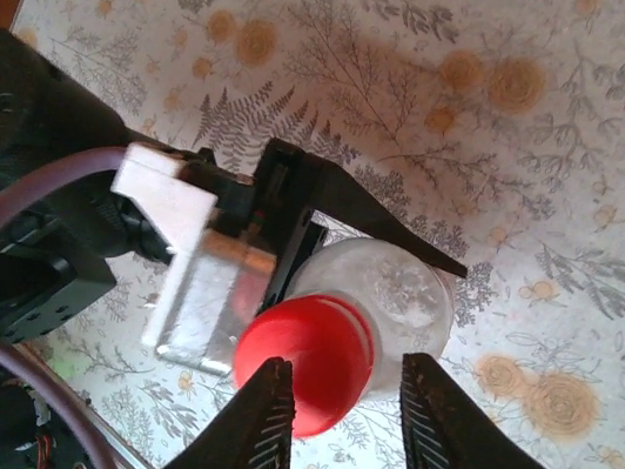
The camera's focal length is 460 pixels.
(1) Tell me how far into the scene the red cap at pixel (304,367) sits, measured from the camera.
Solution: about 10.6 cm
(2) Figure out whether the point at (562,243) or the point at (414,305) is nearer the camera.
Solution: the point at (414,305)
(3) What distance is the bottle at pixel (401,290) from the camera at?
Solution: about 16.9 cm
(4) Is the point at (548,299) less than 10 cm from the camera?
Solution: no
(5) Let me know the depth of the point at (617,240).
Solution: about 28.4 cm
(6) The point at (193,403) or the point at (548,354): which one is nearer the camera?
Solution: the point at (548,354)
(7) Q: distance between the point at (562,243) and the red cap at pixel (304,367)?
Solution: about 25.7 cm
